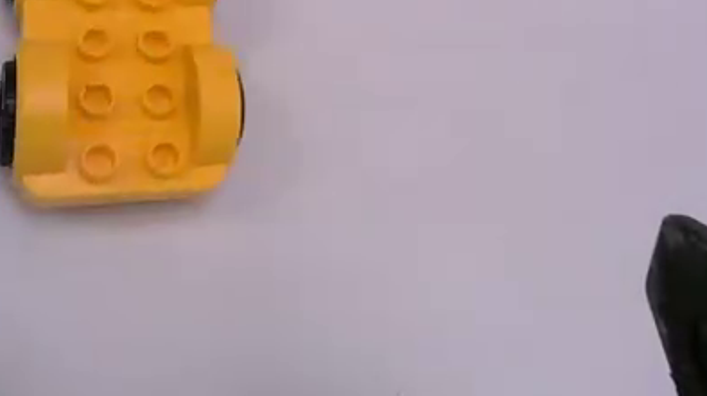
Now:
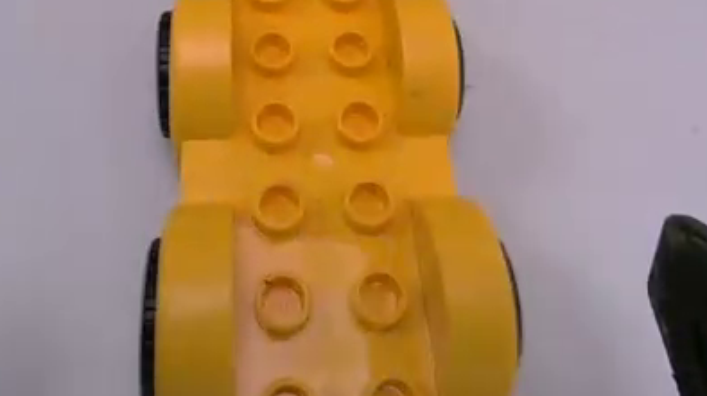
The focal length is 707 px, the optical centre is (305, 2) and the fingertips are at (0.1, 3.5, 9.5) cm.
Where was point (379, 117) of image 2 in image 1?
out of view
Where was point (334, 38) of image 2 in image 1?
out of view
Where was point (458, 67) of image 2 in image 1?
out of view
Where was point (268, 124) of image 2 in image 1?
out of view
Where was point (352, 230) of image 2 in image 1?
[143, 59]
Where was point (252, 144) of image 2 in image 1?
[76, 2]
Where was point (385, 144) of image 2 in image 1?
[167, 8]
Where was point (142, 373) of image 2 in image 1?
[3, 143]
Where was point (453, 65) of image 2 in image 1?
out of view
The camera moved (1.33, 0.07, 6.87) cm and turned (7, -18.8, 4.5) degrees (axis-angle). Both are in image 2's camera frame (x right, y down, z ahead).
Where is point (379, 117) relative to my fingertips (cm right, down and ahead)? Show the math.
In image 1: out of view, so can't triangulate
Estimated depth ≈ 13.5 cm
Right of the camera = (x - centre x) * depth / focal length = (379 - 305) * 13.5 / 707 = 1.4 cm
Down from the camera = (y - centre y) * depth / focal length = (117 - 2) * 13.5 / 707 = 2.2 cm
Offset = (right, down, depth) - fingertips = (1.4, 2.2, 13.5) - (0.1, 3.5, 9.5) = (1.3, -1.3, 4.0) cm
Would the fingertips close on that exact spot? no
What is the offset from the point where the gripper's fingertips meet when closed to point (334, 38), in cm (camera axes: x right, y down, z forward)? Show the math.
In image 1: out of view, so can't triangulate
Estimated depth ≈ 14.4 cm
Right of the camera = (x - centre x) * depth / focal length = (334 - 305) * 14.4 / 707 = 0.6 cm
Down from the camera = (y - centre y) * depth / focal length = (38 - 2) * 14.4 / 707 = 0.7 cm
Offset = (right, down, depth) - fingertips = (0.6, 0.7, 14.4) - (0.1, 3.5, 9.5) = (0.5, -2.8, 4.9) cm
Would the fingertips close on that exact spot? no
